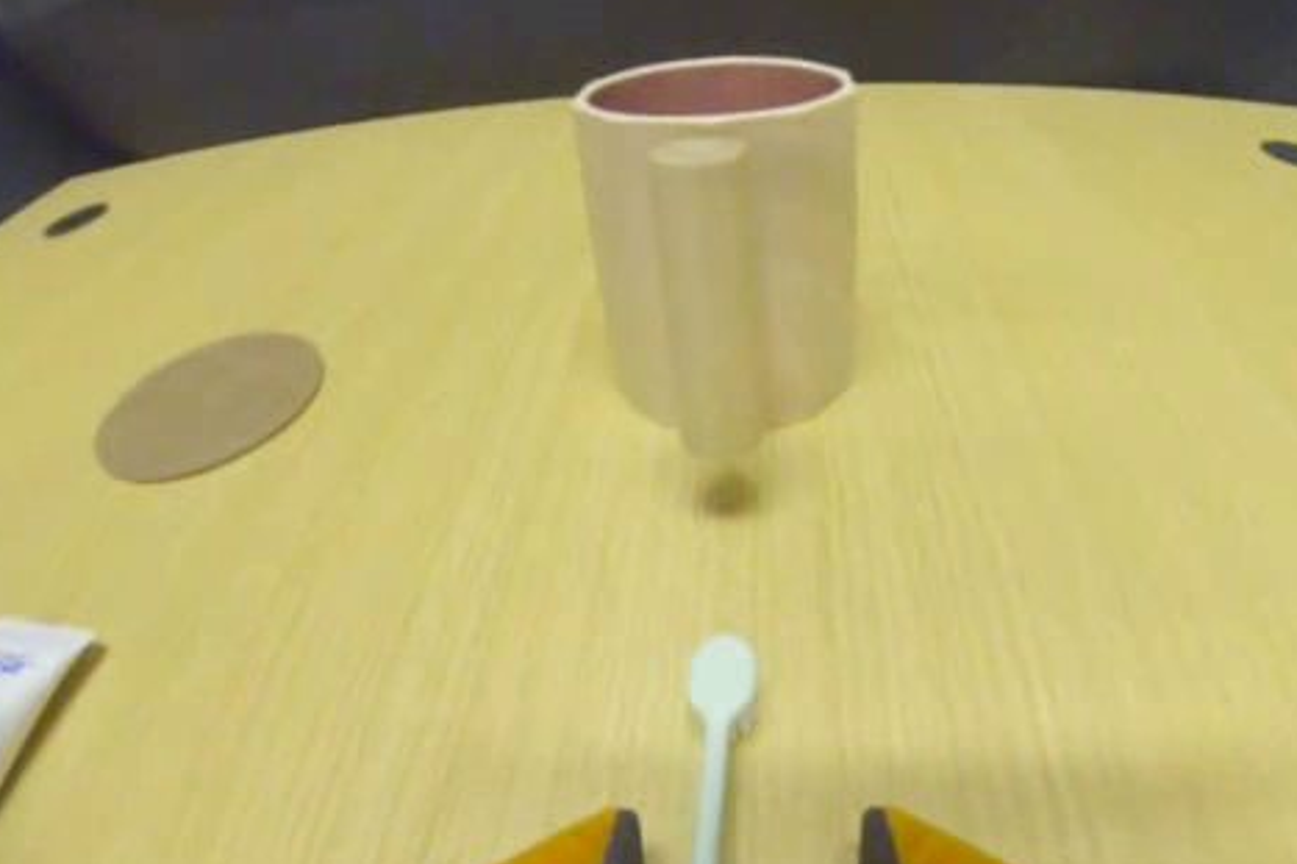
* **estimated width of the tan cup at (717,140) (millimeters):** 68
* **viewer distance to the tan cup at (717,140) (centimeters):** 18.4
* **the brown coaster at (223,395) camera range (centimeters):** 27.2
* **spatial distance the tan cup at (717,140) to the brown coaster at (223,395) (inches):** 8.1
